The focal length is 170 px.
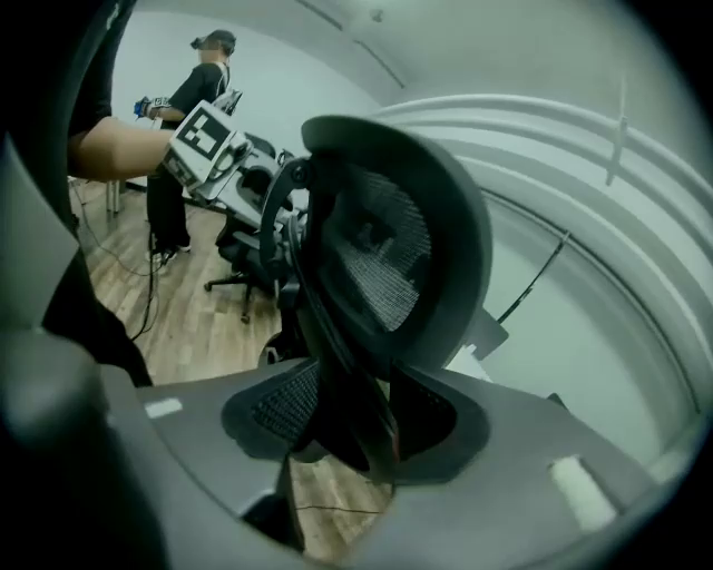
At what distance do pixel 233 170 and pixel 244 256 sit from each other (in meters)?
0.857

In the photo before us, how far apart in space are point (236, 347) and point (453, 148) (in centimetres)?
225.4

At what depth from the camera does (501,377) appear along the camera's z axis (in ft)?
2.651

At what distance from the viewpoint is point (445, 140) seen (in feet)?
3.620

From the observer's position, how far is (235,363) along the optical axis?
820 millimetres

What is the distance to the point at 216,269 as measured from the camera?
1242 millimetres

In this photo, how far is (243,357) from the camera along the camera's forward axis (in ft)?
2.868

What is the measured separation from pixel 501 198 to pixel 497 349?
1.095 m

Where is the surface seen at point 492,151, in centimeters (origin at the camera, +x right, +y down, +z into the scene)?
(96.2, -92.4, 80.8)

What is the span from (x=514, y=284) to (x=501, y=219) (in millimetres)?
489

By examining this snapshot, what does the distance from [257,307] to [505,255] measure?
188.5 cm

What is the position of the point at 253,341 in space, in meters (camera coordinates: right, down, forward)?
(-0.695, 0.396, 0.997)

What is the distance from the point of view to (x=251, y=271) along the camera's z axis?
0.947m

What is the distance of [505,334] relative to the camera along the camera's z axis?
684mm

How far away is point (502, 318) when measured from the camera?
902 millimetres

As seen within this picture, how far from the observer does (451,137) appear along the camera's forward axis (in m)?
1.041

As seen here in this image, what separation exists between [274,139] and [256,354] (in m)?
2.304

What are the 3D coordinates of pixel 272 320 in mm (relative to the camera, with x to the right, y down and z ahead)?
(-656, 293, 1213)
